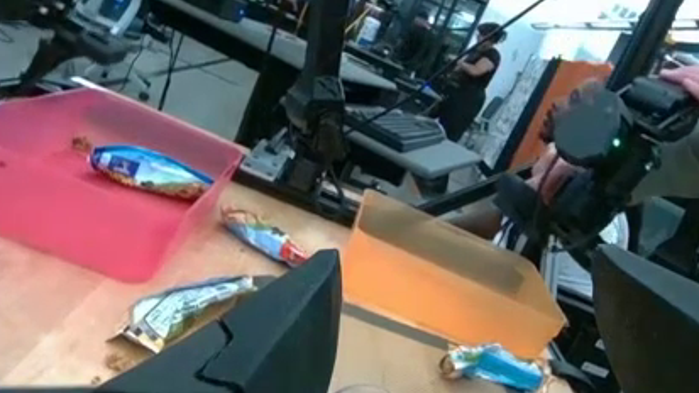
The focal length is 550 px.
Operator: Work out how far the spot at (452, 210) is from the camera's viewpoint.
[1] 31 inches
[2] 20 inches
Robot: [1] 31 inches
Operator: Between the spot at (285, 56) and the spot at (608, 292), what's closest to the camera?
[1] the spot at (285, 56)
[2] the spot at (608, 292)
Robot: [2] the spot at (608, 292)
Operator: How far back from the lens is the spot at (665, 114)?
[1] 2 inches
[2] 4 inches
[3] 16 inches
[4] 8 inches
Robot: [3] 16 inches
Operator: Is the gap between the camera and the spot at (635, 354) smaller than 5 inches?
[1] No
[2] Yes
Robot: [2] Yes
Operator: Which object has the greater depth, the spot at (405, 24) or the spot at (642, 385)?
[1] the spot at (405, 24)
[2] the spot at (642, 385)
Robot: [1] the spot at (405, 24)
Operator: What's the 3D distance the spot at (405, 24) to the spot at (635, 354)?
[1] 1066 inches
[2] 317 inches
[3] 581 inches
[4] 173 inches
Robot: [4] 173 inches
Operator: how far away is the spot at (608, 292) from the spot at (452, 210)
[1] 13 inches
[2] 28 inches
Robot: [2] 28 inches
